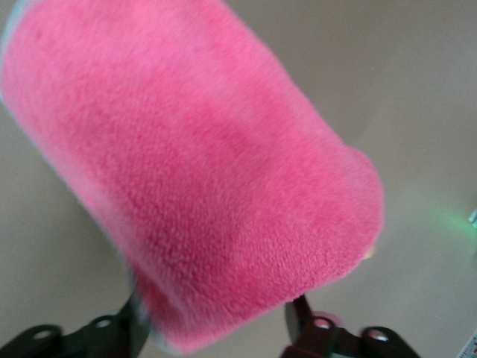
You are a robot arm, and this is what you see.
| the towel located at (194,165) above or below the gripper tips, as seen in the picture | above |
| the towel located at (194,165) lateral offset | 1.3 centimetres to the left |
